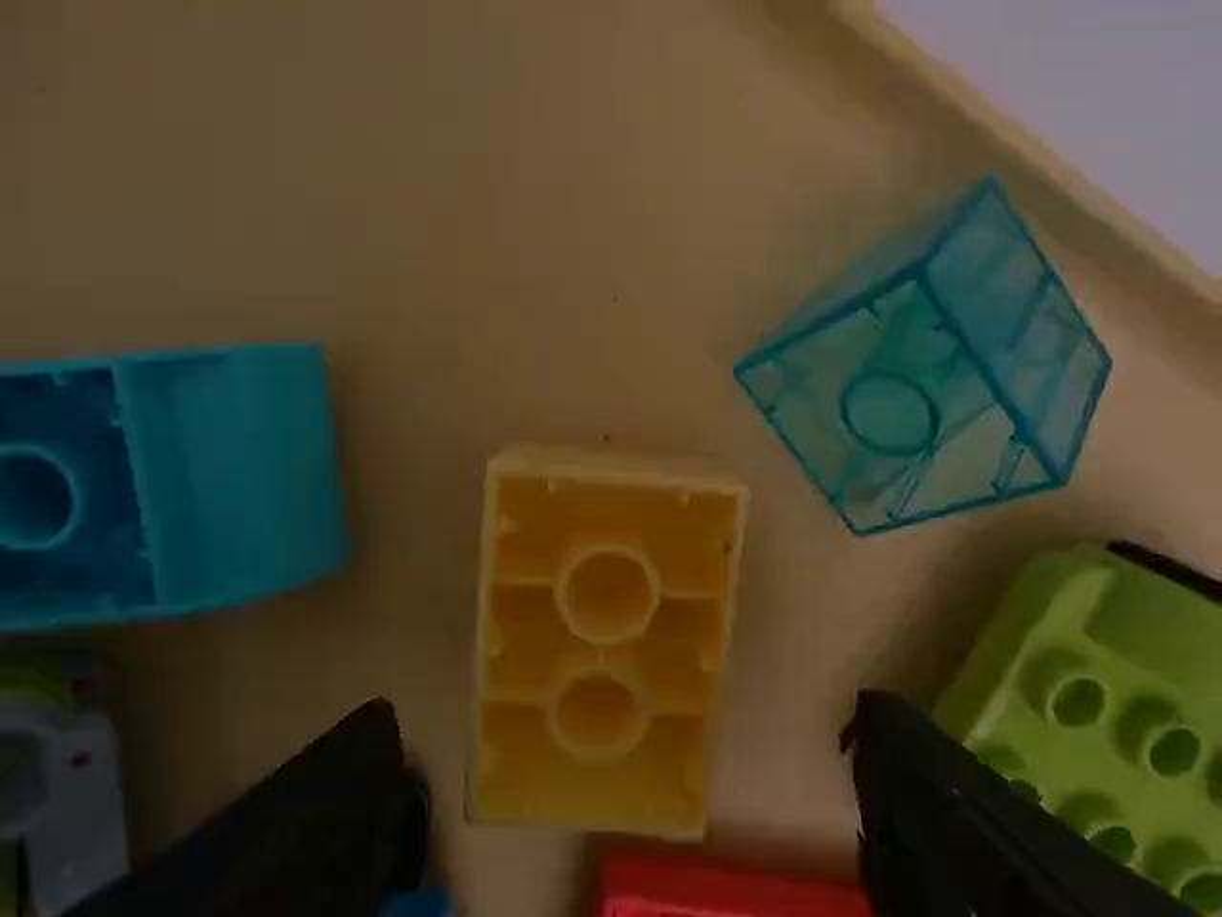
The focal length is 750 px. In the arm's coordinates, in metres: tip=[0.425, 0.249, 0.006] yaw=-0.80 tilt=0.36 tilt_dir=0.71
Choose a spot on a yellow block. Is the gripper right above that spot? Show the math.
Yellow block: at (596, 784)
Spot straight below the gripper: (630, 729)
Gap right in the image ≈ -0.004 m
Gap up in the image ≈ -0.007 m
Image right, in the arm's axes = (cos(yaw), sin(yaw)) = (cos(-0.80), sin(-0.80)) = (0.697, -0.717)
Image up, in the arm's axes = (-sin(yaw), cos(yaw)) = (0.717, 0.697)
Move = gap right × image right + gap up × image up = -0.004 × (0.697, -0.717) + (-0.007) × (0.717, 0.697) = (-0.008, -0.002) m
Goal = tip + move = (0.425, 0.249) + (-0.008, -0.002) = (0.417, 0.247) m
Length of the move = √((-0.008)² + (-0.002)²) = 0.008 m
Lined up (within 0.02 m)? 0.008 < 0.02, so yes
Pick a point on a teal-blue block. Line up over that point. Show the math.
Teal-blue block: at (239, 478)
Spot straight below the gripper: (630, 729)
Gap right in the image ≈ -0.049 m
Gap up in the image ≈ 0.033 m
Image right, in the arm's axes = (cos(yaw), sin(yaw)) = (cos(-0.80), sin(-0.80)) = (0.697, -0.717)
Image up, in the arm's axes = (-sin(yaw), cos(yaw)) = (0.717, 0.697)
Move = gap right × image right + gap up × image up = -0.049 × (0.697, -0.717) + 0.033 × (0.717, 0.697) = (-0.010, 0.058) m
Goal = tip + move = (0.425, 0.249) + (-0.010, 0.058) = (0.415, 0.307) m
Length of the move = √((-0.010)² + 0.058²) = 0.059 m
Lined up before the move (within 0.02 m)? 0.059 ≥ 0.02, so no
